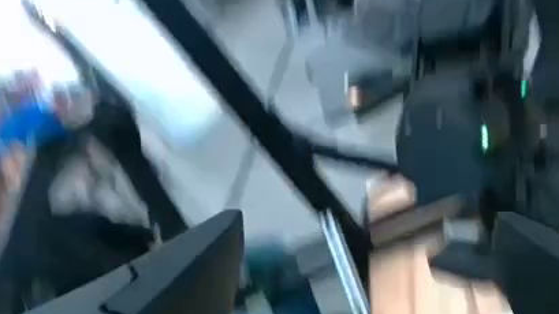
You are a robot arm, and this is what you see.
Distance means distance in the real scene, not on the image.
[INFO] point-to-point distance pixel [263, 296]–pixel [63, 12]: 3.26 meters
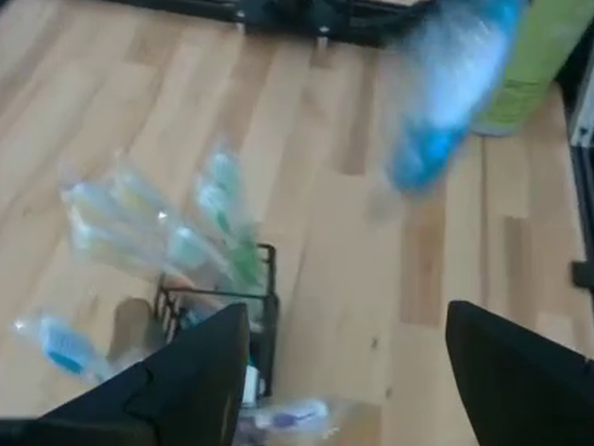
[INFO] point-to-point distance pixel [360, 63]–pixel [230, 63]: 0.16 meters
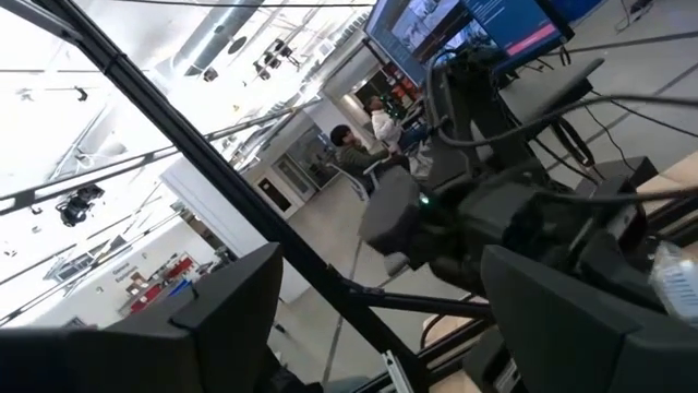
[INFO] point-to-point distance pixel [378, 80]–pixel [345, 111]: 0.65 meters
